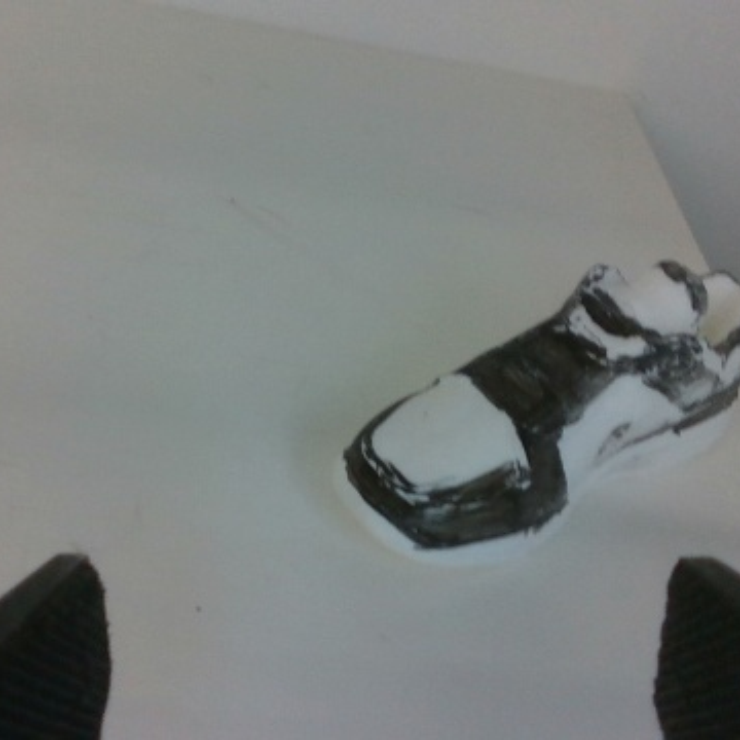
How far forward must the end effector still travel before its fingertips come level with the shoe at (556, 414), in metres?
Around 0.16 m forward.
The shoe at (556, 414) is on the left or the right of the end effector?
Hmm, right.
